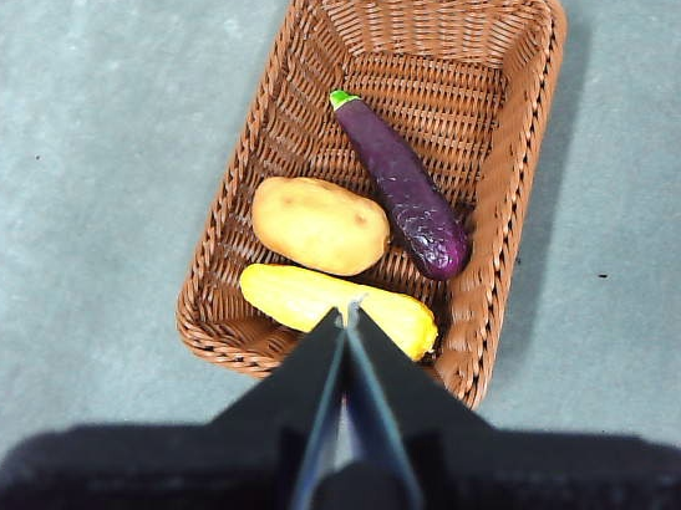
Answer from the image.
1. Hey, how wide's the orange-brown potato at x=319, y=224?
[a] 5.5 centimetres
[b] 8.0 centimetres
a
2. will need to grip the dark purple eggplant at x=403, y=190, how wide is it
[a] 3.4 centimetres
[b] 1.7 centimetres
a
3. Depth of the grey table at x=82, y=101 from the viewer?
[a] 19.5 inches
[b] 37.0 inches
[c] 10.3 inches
a
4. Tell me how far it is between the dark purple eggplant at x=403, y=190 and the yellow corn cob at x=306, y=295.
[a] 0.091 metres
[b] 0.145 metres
a
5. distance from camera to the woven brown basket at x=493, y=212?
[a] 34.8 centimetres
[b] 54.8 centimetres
a
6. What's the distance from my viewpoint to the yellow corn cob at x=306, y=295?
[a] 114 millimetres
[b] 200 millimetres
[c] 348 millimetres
c
